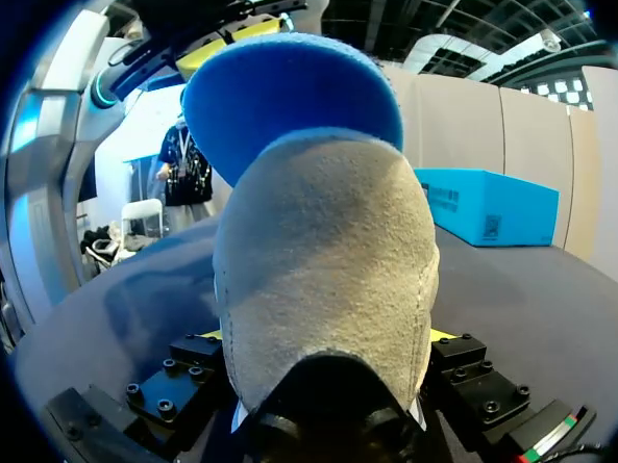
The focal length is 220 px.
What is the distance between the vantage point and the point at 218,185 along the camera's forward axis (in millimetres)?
1970

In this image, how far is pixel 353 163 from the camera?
0.06 m

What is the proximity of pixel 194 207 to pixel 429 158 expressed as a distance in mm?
1938

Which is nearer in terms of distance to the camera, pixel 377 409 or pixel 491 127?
pixel 377 409

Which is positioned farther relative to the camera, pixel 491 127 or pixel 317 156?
pixel 491 127

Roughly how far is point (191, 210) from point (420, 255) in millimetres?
1708

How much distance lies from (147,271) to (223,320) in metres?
0.29

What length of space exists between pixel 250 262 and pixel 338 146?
0.145 ft

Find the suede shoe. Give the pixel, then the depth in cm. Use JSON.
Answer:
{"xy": [325, 260], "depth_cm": 5.9}

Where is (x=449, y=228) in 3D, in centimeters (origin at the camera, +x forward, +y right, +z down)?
(40.7, 30.4, -1.1)

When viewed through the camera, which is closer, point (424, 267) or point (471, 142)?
point (424, 267)

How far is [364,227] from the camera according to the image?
6.0cm

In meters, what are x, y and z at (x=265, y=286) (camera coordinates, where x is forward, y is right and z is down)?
(0.060, -0.013, 0.015)

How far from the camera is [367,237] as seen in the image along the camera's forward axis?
0.06 m

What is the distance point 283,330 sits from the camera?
0.183 feet

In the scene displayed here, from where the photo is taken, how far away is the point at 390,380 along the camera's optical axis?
51 mm

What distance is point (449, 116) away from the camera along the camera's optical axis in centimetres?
140.6

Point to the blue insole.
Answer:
(294, 93)

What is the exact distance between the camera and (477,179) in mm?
296
